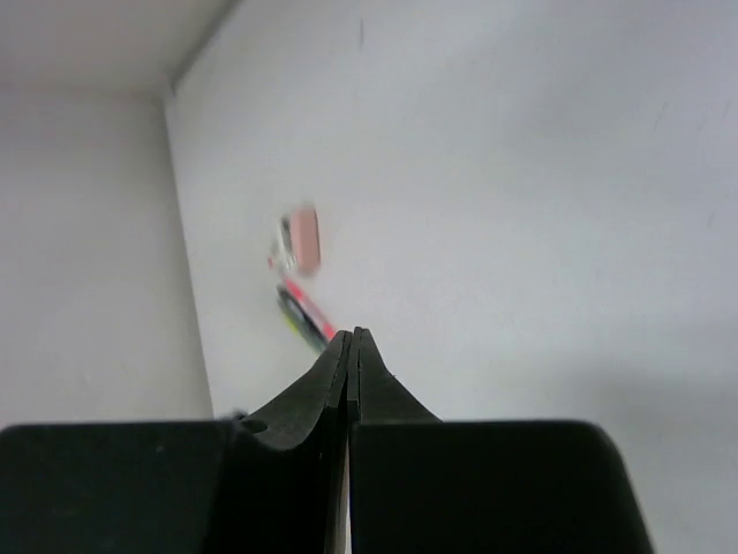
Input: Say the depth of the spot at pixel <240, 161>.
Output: around 57.0 centimeters
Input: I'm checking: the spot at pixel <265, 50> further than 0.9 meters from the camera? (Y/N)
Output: N
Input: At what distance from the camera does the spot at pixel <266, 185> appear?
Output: around 52.7 centimeters
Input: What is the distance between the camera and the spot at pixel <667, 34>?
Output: around 22.0 centimeters
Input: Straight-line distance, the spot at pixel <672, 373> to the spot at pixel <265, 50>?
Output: around 48.3 centimeters
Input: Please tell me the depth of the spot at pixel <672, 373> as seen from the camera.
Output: around 23.6 centimeters
